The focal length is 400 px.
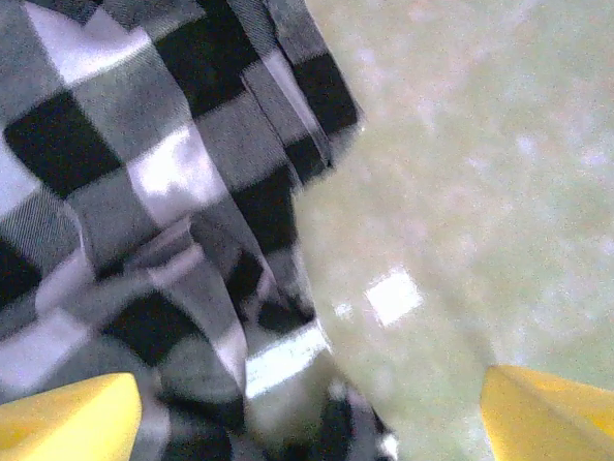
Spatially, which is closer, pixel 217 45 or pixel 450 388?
pixel 217 45

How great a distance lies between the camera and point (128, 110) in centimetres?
18.5

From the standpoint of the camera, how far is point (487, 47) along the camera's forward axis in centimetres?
20.6

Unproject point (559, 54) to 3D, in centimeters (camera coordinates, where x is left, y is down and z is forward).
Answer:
(-13.3, -9.3, 21.0)

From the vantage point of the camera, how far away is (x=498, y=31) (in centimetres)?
20.5

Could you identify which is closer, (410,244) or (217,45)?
(217,45)

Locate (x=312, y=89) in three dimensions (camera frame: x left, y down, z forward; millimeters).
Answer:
(-3, -69, 198)

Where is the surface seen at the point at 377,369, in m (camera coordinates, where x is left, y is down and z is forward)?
(-0.042, 0.083, 0.240)

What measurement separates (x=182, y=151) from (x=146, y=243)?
0.162 ft

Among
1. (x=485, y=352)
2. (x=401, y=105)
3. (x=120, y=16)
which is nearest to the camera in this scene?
(x=120, y=16)

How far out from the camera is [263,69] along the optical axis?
19.6cm

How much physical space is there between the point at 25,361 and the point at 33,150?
0.312 feet

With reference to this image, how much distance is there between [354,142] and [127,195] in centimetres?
11.7

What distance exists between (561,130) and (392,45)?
0.105m

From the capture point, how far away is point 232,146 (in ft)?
0.655

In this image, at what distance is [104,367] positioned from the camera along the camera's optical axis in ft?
0.586

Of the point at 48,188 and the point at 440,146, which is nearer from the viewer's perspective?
the point at 48,188

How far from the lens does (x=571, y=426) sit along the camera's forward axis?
64 millimetres

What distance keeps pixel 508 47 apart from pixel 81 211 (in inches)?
9.05

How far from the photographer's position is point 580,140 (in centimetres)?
22.2

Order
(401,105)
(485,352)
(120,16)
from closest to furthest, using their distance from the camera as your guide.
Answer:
1. (120,16)
2. (401,105)
3. (485,352)

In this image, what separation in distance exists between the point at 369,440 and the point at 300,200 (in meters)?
0.144

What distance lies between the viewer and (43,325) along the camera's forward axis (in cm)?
18.1
